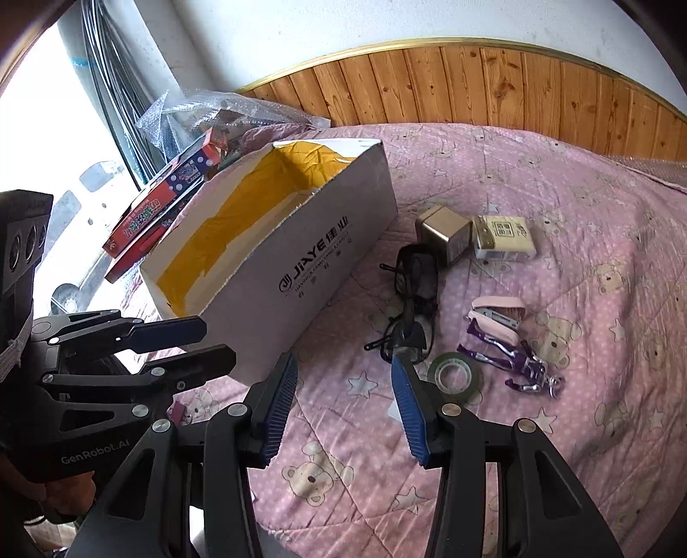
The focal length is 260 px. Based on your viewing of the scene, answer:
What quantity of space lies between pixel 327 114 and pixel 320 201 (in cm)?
62.8

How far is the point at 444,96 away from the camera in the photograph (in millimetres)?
470

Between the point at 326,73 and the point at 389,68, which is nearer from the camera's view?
the point at 389,68

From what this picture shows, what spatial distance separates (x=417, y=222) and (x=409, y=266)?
0.177 feet

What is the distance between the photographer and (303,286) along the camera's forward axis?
267 millimetres

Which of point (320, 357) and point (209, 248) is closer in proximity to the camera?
point (320, 357)

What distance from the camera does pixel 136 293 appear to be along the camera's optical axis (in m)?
0.50

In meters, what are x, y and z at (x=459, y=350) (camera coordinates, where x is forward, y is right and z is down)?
(0.221, 0.106, 0.054)

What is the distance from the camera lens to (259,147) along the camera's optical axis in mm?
738

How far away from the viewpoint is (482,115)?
458mm

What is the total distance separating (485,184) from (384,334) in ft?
0.97

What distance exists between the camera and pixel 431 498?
156 mm

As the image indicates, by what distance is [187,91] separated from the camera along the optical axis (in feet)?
2.03

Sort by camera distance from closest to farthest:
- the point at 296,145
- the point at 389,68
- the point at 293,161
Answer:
the point at 296,145, the point at 293,161, the point at 389,68

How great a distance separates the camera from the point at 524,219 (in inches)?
10.45

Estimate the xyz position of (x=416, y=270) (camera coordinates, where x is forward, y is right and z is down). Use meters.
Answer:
(0.275, 0.078, -0.022)

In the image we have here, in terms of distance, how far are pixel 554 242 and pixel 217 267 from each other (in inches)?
20.13
